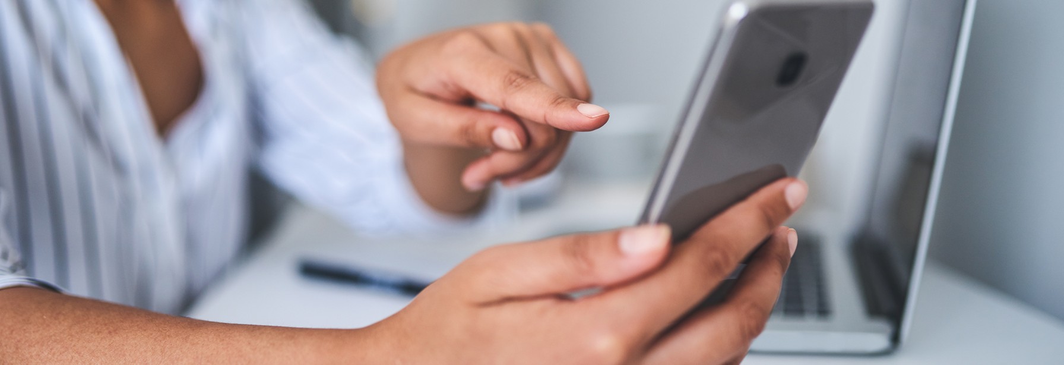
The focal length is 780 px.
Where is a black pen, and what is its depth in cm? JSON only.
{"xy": [361, 277], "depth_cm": 62.6}
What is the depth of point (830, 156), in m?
0.869
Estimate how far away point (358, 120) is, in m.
0.858
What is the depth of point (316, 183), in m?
0.878
